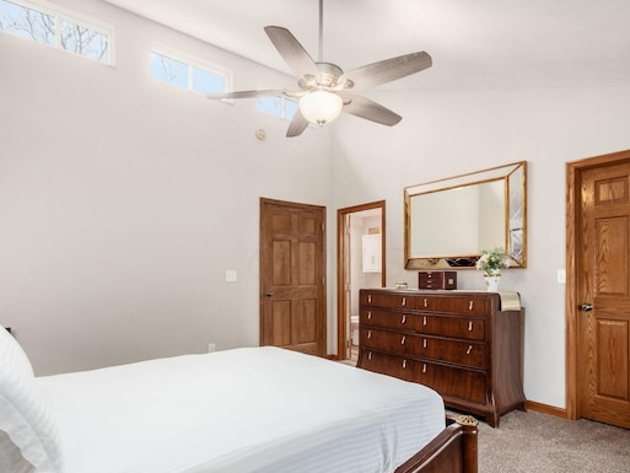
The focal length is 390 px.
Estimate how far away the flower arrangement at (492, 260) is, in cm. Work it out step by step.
Edge pixels: (475, 263), (508, 264)
Real span ≈ 28.1 cm
Span in pixels = √((508 - 475)² + (264 - 263)²) = 33 px
Depth = focal length · real span / span in pixels = 390 · 28.1 / 33 = 332.1 cm
